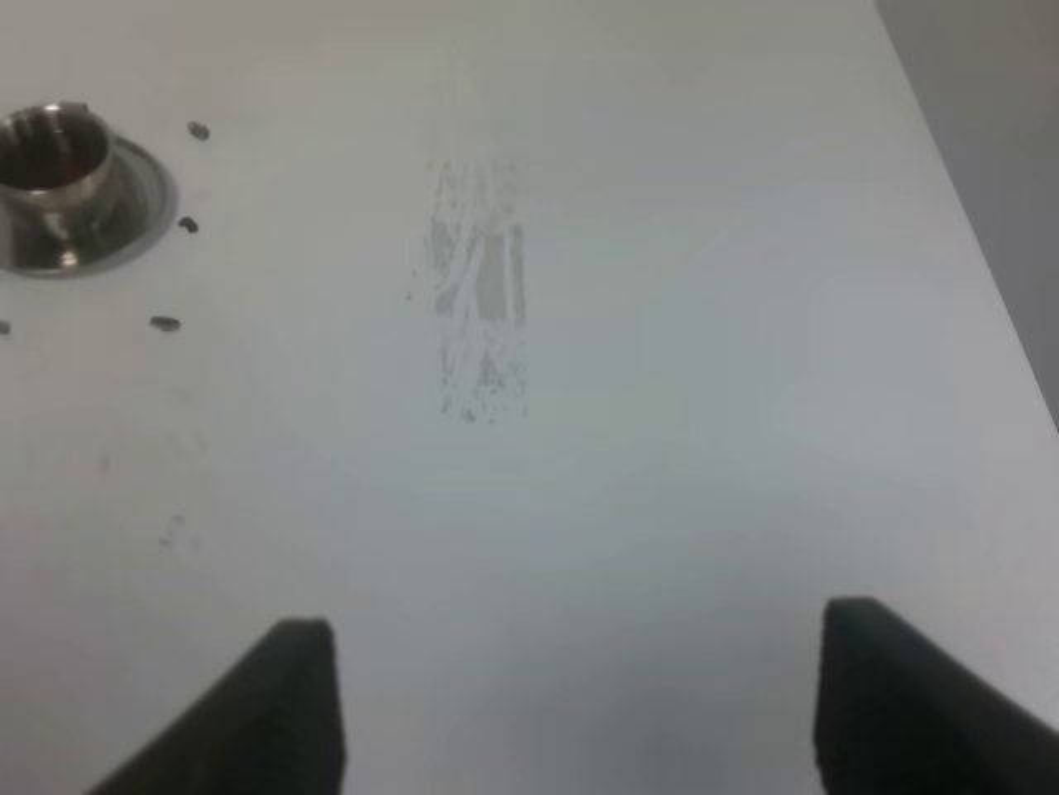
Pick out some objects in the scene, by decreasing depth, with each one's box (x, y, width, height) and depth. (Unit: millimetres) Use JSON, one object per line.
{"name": "metal saucer", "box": [0, 137, 177, 141], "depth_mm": 477}
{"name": "stainless steel cup", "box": [0, 103, 121, 142], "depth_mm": 468}

